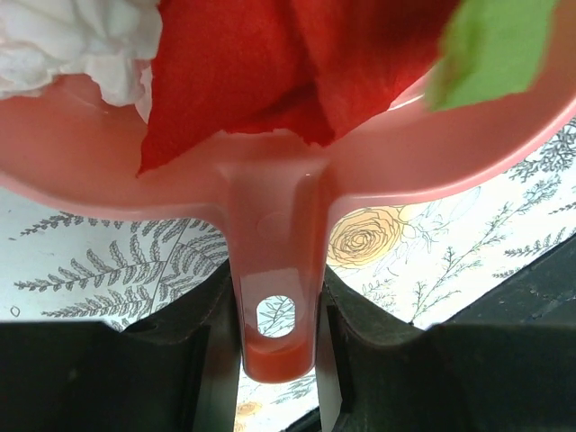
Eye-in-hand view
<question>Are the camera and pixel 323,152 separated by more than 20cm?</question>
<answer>no</answer>
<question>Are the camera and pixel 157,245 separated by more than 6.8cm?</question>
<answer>yes</answer>
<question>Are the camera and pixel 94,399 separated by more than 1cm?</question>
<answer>yes</answer>
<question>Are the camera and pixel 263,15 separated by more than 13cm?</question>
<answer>no</answer>
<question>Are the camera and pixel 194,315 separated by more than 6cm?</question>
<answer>yes</answer>
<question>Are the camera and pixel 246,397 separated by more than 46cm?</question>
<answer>no</answer>
